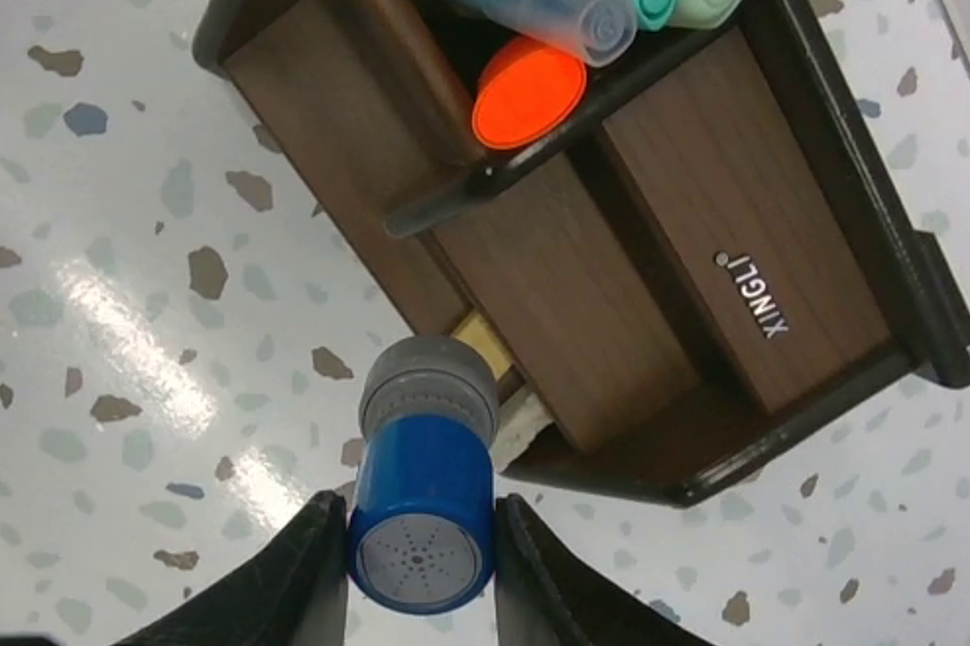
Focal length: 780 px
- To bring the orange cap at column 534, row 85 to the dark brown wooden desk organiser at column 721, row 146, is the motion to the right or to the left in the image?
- right
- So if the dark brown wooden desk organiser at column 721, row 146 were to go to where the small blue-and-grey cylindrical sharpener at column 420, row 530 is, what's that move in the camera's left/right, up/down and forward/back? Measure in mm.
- 73 mm left, 85 mm down, 57 mm back
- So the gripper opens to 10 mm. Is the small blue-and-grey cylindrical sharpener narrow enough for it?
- no
